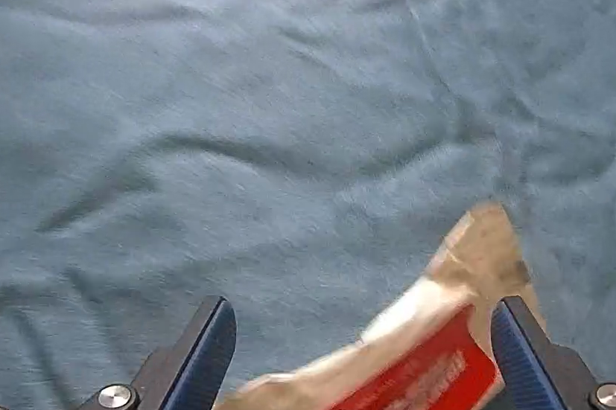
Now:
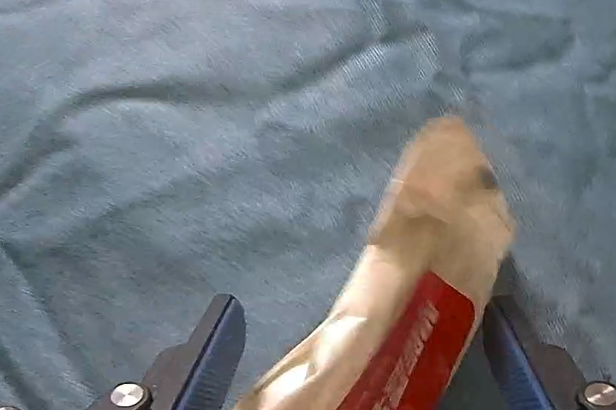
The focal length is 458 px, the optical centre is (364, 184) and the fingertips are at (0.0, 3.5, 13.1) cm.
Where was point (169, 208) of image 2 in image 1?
[249, 272]
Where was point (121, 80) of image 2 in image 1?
[207, 131]
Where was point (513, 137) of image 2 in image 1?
[554, 247]
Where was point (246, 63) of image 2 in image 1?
[330, 140]
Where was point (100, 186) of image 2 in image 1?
[180, 236]
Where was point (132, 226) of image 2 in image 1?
[211, 283]
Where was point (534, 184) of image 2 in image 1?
[564, 292]
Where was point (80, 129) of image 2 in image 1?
[161, 172]
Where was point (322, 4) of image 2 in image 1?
[404, 91]
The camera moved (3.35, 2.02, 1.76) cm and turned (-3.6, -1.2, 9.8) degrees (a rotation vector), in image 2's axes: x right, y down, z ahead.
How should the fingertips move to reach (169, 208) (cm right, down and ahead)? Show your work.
Match in image 1: (249, 272)
Lens distortion: too large to triangulate
Depth by eye ≈ 14.8 cm
Right of the camera ≈ -6.8 cm
Down from the camera ≈ 0.8 cm
Offset = (right, down, depth) - fingertips = (-6.8, 0.8, 14.8) - (0.0, 3.5, 13.1) = (-6.8, -2.7, 1.7) cm
Between the fingers? no
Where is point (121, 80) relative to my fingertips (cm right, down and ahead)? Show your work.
Match in image 1: (207, 131)
Lens distortion: too large to triangulate
Depth by eye ≈ 16.5 cm
Right of the camera ≈ -10.0 cm
Down from the camera ≈ -4.2 cm
Offset = (right, down, depth) - fingertips = (-10.0, -4.2, 16.5) - (0.0, 3.5, 13.1) = (-10.0, -7.7, 3.4) cm
Between the fingers? no
